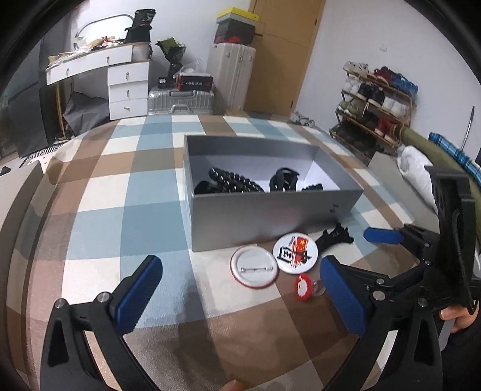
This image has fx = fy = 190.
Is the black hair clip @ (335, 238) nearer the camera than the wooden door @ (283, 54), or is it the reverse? the black hair clip
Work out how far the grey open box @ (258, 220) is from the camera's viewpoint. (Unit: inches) Looks like 5.8 inches.
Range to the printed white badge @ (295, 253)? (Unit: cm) I'd say 16.0 centimeters.
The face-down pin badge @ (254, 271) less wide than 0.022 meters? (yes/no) No
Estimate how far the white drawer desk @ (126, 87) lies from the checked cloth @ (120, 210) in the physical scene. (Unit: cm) Approximately 144.1 centimeters.
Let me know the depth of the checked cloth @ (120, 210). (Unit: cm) It's 16.6 centimeters away.
